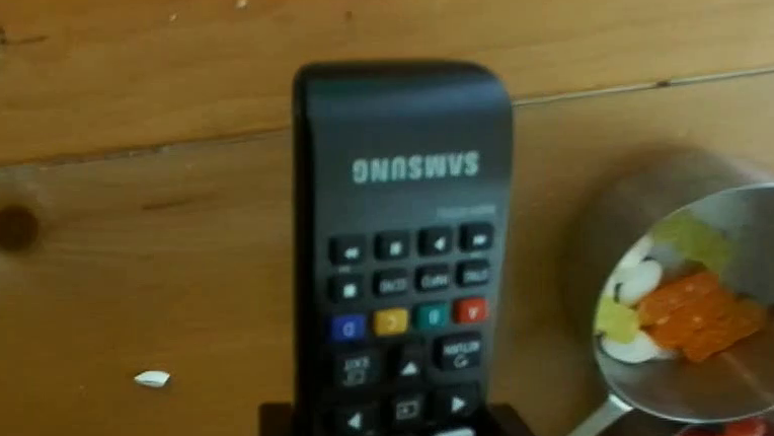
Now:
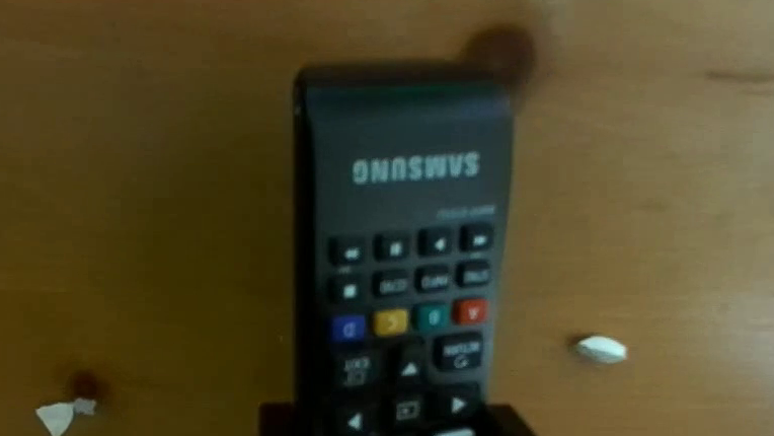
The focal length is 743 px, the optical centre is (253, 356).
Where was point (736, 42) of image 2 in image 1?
[160, 187]
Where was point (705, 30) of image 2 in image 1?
[139, 185]
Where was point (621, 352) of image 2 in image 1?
[167, 381]
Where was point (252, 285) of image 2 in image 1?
out of view
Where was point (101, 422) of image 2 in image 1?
out of view
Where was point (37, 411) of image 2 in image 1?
out of view
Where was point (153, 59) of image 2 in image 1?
out of view
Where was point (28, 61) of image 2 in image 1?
out of view
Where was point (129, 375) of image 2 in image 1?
out of view
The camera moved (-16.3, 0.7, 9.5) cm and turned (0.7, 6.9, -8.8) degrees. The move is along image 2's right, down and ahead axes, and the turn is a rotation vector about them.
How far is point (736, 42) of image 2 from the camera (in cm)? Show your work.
In image 1: (160, 187)
Lens distortion: small
Corrected for the turn = (160, 187) rotated by (-0.7, -6.9, 8.8) degrees = (95, 174)
Parallax in x = 95 − 736 = -641 px
Pixels from centre = 95 − 253 = -158 px
Depth = (focal length × move right − pixels from centre × move ahead) ÷ parallax = (743 × (-16.3) − (-158) × 9.5) ÷ (-641) = (-12110.9 − (-1501)) ÷ (-641) = -10609.9 ÷ (-641) = 16.6 cm
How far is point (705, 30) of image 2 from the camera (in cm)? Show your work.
In image 1: (139, 185)
Lens distortion: small
Corrected for the turn = (139, 185) rotated by (-0.7, -6.9, 8.8) degrees = (74, 168)
Parallax in x = 74 − 705 = -631 px
Pixels from centre = 74 − 253 = -179 px
Depth = (focal length × move right − pixels from centre × move ahead) ÷ parallax = (743 × (-16.3) − (-179) × 9.5) ÷ (-631) = (-12110.9 − (-1700.5)) ÷ (-631) = -10410.4 ÷ (-631) = 16.5 cm
